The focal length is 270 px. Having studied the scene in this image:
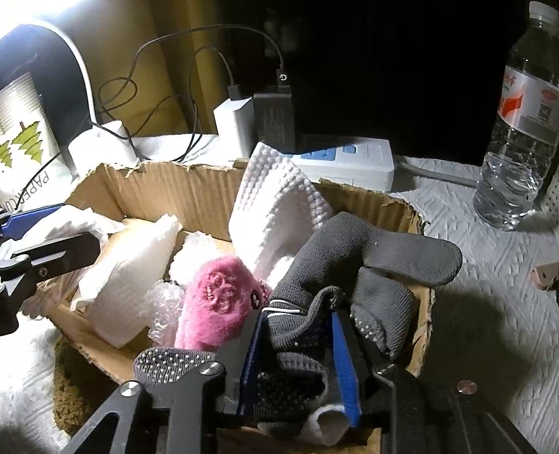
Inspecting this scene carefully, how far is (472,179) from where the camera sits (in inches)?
10.21

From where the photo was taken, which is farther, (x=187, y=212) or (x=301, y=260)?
(x=187, y=212)

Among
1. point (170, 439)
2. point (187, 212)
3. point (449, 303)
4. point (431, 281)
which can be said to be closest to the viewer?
point (170, 439)

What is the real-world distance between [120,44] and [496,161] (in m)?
0.552

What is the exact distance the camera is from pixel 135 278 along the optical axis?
0.486ft

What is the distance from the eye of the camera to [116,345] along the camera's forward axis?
137mm

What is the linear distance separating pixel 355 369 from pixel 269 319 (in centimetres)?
5.3

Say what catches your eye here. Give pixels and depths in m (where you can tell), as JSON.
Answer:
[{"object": "white waffle cloth", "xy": [279, 204], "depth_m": 0.156}, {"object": "water bottle", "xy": [525, 121]}, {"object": "torn cardboard box", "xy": [177, 191], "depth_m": 0.198}, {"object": "white packet", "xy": [124, 275], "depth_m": 0.145}]

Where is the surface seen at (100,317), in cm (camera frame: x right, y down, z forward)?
(-11.1, 5.3, 13.4)

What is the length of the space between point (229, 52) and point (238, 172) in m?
0.372

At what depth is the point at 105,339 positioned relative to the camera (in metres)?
0.135

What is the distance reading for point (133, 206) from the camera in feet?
0.755

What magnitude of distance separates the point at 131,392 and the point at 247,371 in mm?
38

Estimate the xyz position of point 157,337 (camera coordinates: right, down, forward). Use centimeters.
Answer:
(-6.9, 6.1, 13.2)

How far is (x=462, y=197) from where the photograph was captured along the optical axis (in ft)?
0.796

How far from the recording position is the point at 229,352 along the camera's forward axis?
0.288ft

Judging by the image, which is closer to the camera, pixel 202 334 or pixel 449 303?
pixel 202 334

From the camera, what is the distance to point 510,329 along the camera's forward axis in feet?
0.440
